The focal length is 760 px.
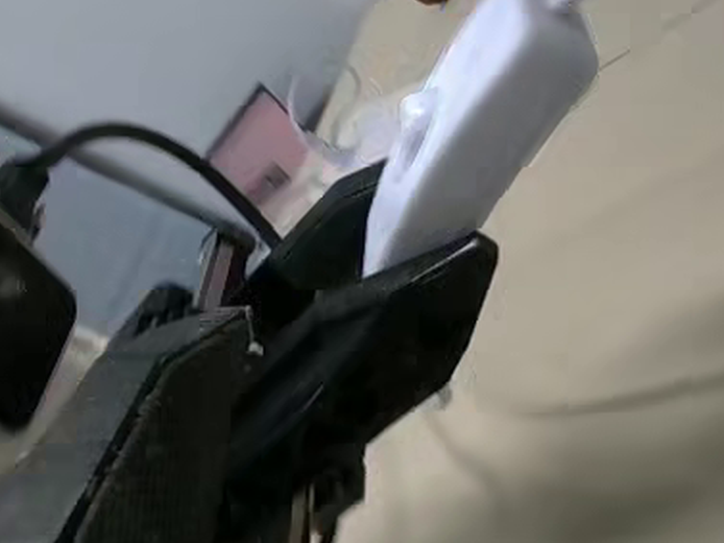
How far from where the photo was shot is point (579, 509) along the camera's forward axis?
0.717ft

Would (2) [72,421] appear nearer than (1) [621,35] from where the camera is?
Yes

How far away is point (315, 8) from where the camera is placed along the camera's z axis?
2.908 feet

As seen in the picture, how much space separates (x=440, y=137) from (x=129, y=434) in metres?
0.062

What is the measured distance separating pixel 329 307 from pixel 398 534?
0.626ft

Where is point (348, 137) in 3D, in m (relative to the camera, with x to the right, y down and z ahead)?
(-0.010, -0.108, 0.614)

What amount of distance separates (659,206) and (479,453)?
110 mm

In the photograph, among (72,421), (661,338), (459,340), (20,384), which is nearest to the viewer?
(72,421)

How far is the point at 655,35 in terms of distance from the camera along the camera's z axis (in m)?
0.305

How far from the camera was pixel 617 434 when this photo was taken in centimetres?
21.8

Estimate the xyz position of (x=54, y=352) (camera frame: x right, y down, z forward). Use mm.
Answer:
(-68, 18, 176)

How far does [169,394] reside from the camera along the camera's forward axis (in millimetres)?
76

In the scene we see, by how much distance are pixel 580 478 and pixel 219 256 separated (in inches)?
4.92

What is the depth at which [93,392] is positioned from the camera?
76 millimetres

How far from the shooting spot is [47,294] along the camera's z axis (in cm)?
17.8

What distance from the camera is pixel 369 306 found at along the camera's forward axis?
0.413 ft

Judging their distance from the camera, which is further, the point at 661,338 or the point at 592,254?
the point at 592,254

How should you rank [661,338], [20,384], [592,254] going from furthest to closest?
1. [592,254]
2. [661,338]
3. [20,384]

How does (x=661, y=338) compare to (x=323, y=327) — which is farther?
(x=661, y=338)

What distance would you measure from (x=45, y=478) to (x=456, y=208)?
0.235 ft

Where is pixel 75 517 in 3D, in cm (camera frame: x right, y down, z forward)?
(-2.2, 1.9, 6.1)

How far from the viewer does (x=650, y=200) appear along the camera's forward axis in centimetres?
25.6

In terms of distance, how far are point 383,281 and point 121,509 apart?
2.66 inches
